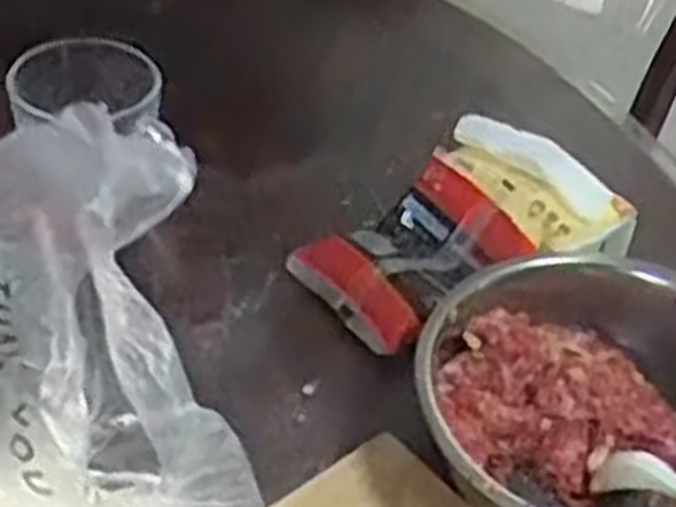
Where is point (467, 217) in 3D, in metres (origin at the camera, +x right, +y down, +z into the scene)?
(0.095, -0.027, 0.814)

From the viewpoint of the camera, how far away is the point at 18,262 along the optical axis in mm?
654

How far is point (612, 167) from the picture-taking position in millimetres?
998

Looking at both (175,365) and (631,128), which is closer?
(175,365)

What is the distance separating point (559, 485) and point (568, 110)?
42.7 centimetres

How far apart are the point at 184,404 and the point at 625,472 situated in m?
0.259

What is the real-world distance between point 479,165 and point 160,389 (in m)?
0.309

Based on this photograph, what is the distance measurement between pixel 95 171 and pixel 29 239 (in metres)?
0.056

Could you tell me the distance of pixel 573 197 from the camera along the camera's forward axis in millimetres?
796

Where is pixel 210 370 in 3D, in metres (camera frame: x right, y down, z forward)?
(-0.083, 0.077, 0.743)

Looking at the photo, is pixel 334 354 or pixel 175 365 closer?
pixel 175 365

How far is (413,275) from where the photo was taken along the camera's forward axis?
0.771 metres

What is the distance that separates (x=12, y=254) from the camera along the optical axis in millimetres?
654

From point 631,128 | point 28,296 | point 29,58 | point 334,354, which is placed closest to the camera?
point 28,296

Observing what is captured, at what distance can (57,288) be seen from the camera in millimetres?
662

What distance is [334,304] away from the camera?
779 mm

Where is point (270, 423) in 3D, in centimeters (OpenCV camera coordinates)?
(-4.2, 10.8, 71.3)

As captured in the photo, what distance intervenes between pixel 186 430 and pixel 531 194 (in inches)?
12.17

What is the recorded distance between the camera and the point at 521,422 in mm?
680

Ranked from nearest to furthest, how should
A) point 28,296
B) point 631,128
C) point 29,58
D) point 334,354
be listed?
point 28,296 < point 334,354 < point 29,58 < point 631,128

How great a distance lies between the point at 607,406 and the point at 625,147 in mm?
356

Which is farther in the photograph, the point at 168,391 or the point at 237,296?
the point at 237,296

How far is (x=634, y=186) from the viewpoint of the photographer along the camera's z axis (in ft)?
3.226
